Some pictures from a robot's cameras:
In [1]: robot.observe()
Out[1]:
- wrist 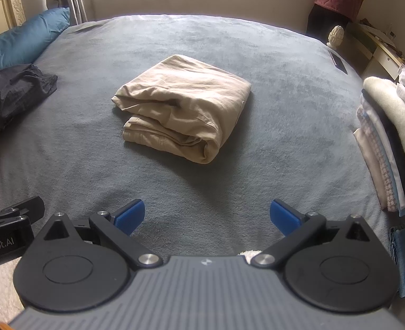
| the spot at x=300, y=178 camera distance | 336 mm. |
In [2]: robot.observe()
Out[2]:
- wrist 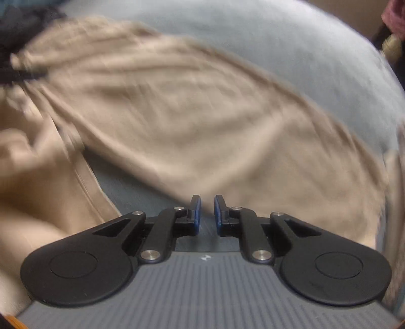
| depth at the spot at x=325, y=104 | 254 mm. |
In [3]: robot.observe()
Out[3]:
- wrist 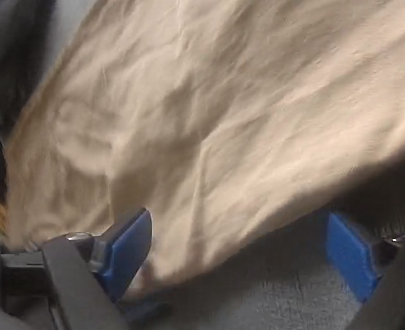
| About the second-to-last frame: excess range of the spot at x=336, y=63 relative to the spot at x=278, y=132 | 134 mm. |
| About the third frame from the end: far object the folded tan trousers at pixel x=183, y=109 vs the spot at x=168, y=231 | The folded tan trousers at pixel x=183, y=109. |
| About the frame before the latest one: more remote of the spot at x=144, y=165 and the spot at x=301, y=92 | The spot at x=301, y=92. |
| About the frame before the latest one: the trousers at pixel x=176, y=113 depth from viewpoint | 198 mm. |
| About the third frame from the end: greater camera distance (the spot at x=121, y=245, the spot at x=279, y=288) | The spot at x=121, y=245. |
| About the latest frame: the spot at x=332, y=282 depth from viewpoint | 167 mm. |
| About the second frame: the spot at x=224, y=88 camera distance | 236 mm. |
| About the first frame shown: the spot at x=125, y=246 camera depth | 65 mm. |
